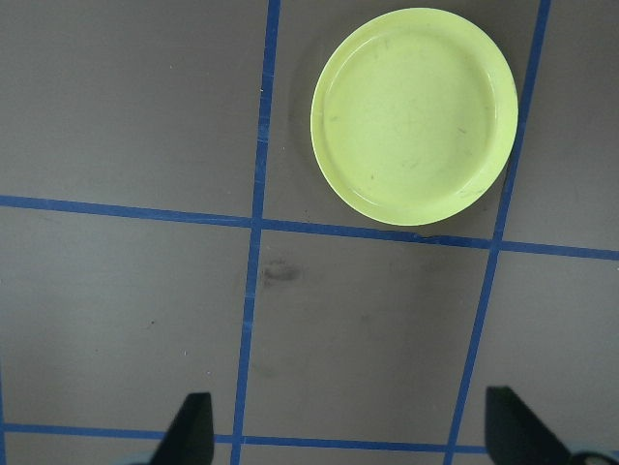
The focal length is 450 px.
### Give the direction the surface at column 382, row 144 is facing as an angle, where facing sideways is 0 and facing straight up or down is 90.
89 deg

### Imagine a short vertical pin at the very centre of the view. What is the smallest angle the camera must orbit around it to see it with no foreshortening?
75 deg

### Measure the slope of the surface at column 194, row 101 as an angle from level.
0 deg

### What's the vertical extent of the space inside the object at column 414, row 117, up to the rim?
1.2 centimetres

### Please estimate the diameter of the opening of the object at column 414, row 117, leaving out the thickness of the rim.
17.3 centimetres

